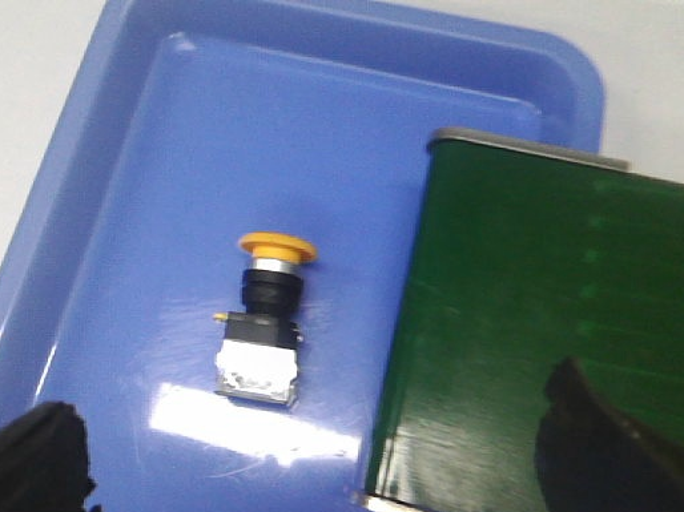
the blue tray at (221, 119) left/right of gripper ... Left.
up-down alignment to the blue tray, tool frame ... Up by 4 centimetres.
